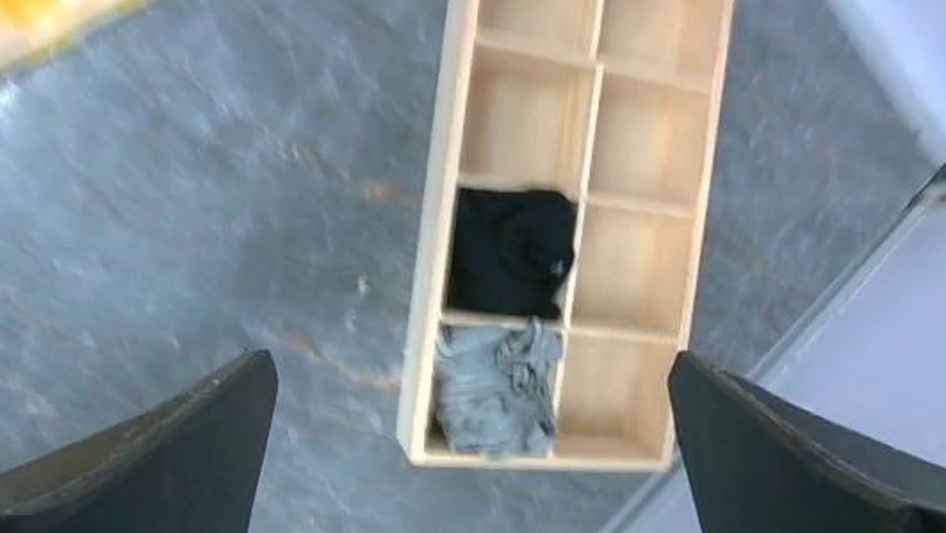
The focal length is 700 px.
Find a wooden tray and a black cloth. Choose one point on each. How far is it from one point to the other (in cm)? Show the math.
Wooden tray: at (588, 18), depth ≈ 40.3 cm
Black cloth: at (513, 255), depth ≈ 38.3 cm
Gap across the image ≈ 14.5 cm
Depth gap = 40.3 − 38.3 = 2.0 cm
Distance = √(gap across the image² + depth gap²) = √(14.5² + 2.0²) = 14.6 cm
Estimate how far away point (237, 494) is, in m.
0.125
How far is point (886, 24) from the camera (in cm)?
50.2
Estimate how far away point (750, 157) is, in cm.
48.0
